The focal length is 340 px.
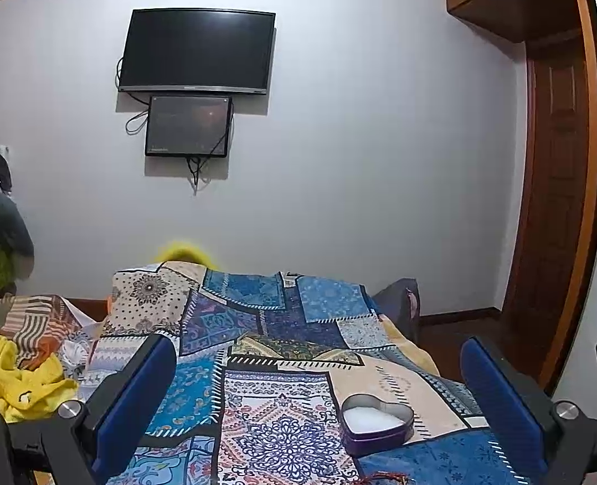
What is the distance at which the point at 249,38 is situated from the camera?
4.615 feet

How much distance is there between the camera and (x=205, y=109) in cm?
144.1

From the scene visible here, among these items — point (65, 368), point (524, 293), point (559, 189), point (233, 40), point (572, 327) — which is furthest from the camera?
point (524, 293)

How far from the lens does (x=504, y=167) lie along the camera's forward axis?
6.392ft

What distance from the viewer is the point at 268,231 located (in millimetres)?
1708

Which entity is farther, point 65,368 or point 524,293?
point 524,293

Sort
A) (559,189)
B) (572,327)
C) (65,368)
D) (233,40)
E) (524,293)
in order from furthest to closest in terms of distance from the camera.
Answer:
(524,293) → (559,189) → (233,40) → (572,327) → (65,368)

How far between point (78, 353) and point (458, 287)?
6.955 ft

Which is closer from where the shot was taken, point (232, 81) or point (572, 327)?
point (572, 327)

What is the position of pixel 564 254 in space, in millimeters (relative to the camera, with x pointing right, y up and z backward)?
(1555, -76, -1557)

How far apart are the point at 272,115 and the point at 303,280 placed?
904mm

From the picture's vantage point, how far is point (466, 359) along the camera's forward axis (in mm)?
101

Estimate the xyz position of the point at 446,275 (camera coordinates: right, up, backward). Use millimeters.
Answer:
(941, -215, -2022)

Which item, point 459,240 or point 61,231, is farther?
point 459,240

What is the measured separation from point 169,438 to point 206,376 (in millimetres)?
143

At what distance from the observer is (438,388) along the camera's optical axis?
49.7cm

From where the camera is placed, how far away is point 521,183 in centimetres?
192.9

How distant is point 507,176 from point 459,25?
106.5 cm

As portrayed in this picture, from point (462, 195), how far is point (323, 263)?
38.16 inches

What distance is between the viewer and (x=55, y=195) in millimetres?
1413

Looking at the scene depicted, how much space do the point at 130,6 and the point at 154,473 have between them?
1.906 metres

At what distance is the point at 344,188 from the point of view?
174.2 cm

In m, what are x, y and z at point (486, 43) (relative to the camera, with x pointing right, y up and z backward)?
(1.231, 1.333, -1.728)
